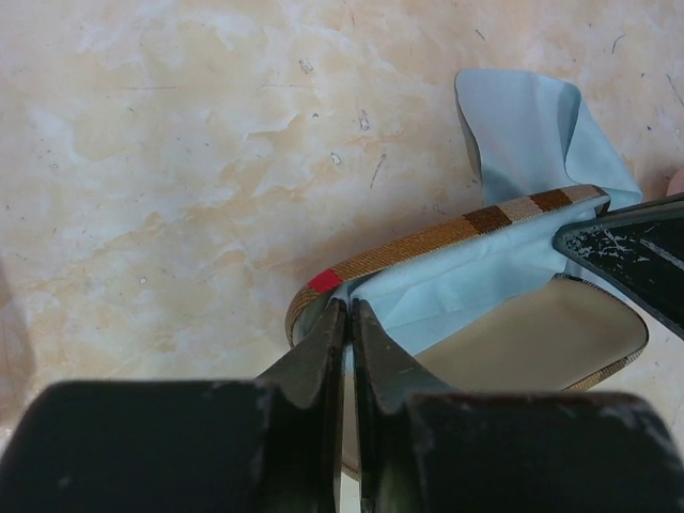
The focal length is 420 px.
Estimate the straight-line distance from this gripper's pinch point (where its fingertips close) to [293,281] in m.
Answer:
0.051

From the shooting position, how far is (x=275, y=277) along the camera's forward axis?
0.190 m

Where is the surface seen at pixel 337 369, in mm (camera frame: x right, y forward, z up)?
(-2, 89, -24)

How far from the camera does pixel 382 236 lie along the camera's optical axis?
207 millimetres

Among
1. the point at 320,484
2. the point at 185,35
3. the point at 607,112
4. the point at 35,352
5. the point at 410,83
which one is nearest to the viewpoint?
the point at 320,484

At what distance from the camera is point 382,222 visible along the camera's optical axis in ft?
0.680

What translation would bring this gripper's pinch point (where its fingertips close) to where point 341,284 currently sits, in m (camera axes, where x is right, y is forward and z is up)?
(-0.003, -0.006, 0.010)

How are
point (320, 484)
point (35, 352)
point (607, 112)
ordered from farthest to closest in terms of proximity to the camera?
1. point (607, 112)
2. point (35, 352)
3. point (320, 484)

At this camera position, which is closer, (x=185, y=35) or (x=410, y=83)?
(x=185, y=35)

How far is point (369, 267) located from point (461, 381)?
3.23 inches

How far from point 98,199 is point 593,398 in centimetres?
18.7

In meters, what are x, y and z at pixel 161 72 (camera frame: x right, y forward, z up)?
(-0.081, 0.181, 0.081)

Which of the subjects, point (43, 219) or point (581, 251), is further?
point (581, 251)

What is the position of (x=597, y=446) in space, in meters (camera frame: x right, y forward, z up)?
(0.019, 0.031, -0.014)

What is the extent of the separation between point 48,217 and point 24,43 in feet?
0.233

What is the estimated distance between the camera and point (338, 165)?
0.665 feet

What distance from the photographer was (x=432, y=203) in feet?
0.710

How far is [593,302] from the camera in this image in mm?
206

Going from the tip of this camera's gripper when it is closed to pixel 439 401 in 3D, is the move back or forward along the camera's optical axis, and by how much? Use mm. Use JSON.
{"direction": "back", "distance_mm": 116}

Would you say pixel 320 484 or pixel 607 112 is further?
pixel 607 112

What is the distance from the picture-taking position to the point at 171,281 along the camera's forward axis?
177 millimetres

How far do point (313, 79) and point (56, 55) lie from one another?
0.355 feet

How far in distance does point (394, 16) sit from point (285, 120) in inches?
3.35

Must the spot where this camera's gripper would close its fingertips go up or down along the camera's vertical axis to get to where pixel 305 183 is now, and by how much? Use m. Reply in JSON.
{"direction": "up", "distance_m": 0.054}

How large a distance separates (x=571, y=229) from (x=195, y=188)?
16.8 centimetres

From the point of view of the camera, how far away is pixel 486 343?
20.0 cm

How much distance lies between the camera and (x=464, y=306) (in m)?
0.197
